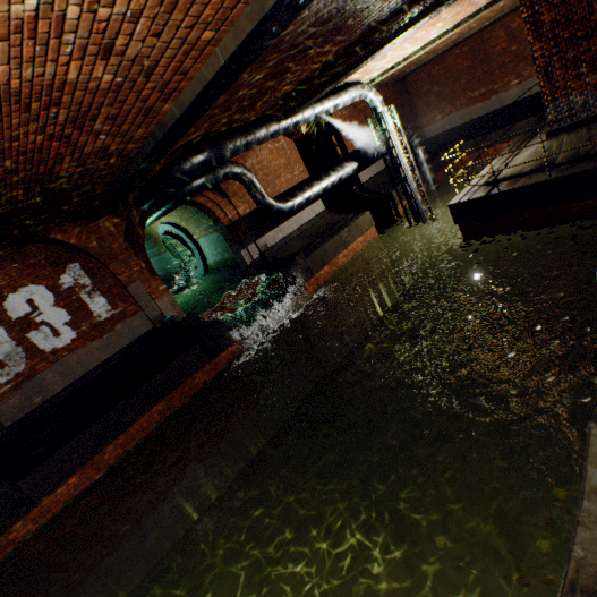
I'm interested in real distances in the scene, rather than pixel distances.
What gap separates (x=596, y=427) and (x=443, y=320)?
12.6m

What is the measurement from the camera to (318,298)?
45.6 ft

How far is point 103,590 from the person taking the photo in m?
9.33

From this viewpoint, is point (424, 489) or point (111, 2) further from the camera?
point (424, 489)

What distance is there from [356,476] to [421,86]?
21.3 metres

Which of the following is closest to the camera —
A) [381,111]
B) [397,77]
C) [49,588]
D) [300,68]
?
[300,68]

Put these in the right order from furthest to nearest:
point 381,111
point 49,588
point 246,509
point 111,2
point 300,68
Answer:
point 381,111
point 246,509
point 49,588
point 300,68
point 111,2

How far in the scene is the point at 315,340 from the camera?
13.7 m

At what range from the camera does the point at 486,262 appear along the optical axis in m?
11.2

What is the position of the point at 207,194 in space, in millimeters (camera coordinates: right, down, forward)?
(-3342, -3883, 13574)

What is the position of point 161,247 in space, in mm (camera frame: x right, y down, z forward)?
(-8120, -3055, 21881)

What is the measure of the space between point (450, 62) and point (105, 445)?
23435 mm

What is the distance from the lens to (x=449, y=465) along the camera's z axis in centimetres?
954

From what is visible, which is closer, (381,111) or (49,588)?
(49,588)

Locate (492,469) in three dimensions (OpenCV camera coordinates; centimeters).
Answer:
(481, 423, 883)

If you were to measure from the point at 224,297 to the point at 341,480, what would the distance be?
8.34 m

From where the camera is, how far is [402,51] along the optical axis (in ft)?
36.5

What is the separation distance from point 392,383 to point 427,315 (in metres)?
4.15

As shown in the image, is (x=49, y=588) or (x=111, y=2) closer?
(x=111, y=2)

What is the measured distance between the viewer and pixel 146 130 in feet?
16.7

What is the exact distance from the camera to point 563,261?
9.68 m

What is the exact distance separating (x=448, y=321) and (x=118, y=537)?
42.9 feet

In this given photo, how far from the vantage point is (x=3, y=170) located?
480 cm
